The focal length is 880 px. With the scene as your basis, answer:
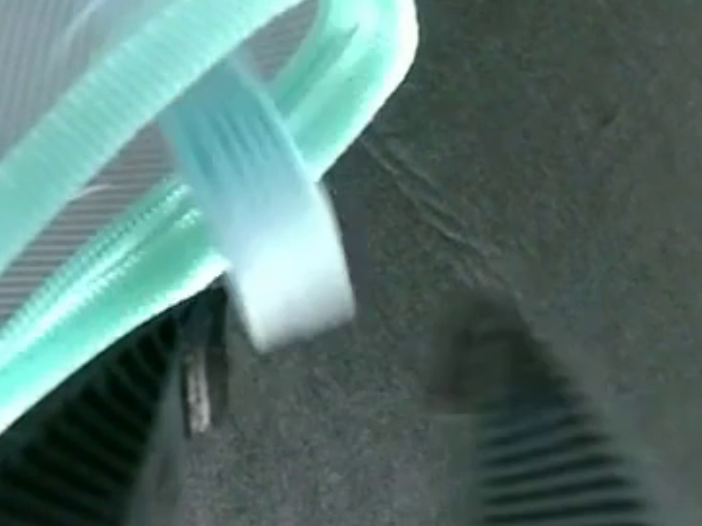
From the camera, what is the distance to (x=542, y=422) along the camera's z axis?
4.20 inches

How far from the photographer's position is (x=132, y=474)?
102mm

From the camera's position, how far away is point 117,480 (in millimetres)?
101

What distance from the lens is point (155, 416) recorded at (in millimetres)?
110

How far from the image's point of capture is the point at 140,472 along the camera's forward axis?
103mm

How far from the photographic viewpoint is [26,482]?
96mm

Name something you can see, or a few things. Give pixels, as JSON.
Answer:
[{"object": "pouch", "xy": [72, 182]}]

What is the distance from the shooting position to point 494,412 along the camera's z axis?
0.355 feet

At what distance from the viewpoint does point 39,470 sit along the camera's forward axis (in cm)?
9.8
